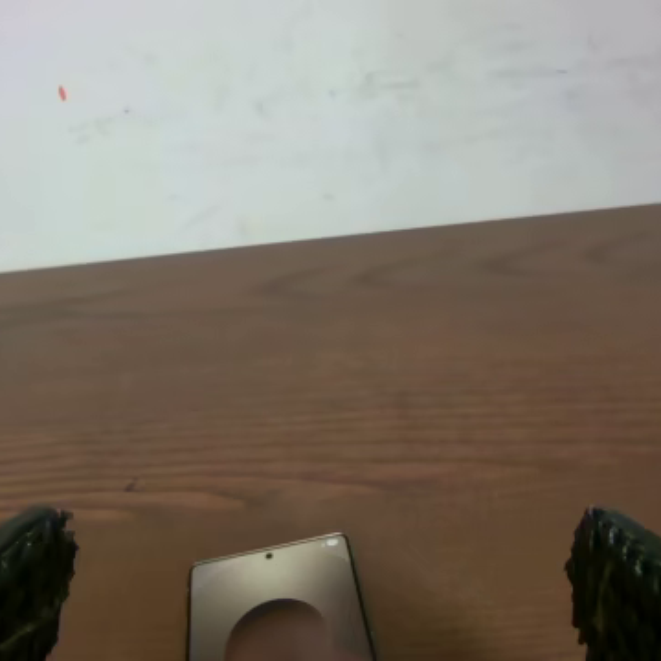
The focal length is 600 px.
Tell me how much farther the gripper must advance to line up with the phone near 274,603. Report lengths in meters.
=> 0.108 m
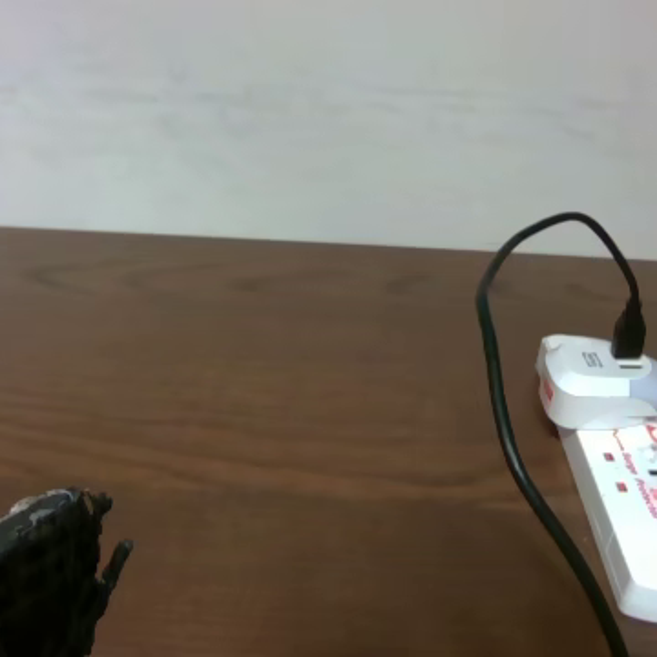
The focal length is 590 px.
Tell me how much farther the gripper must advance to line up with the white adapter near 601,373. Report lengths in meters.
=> 0.223 m
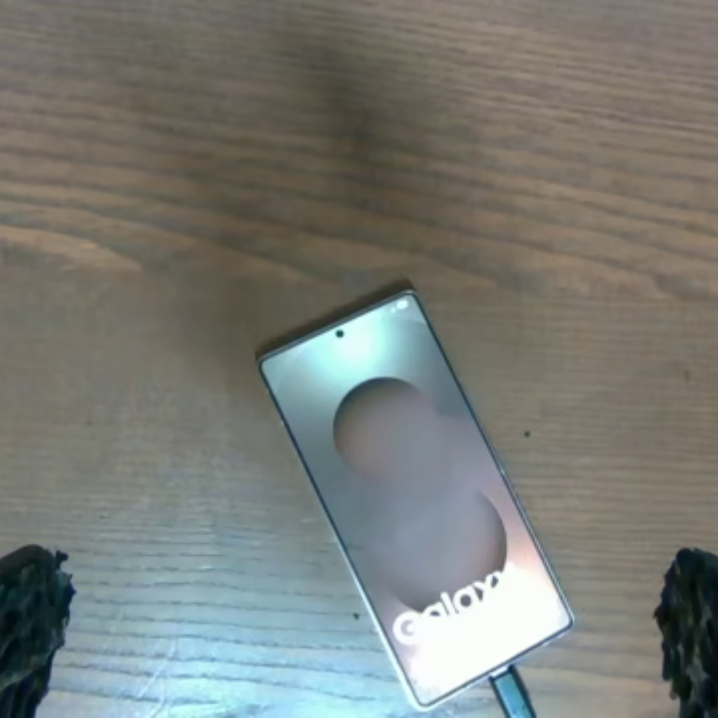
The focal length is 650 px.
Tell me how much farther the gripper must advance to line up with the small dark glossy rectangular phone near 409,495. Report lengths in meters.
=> 0.150 m
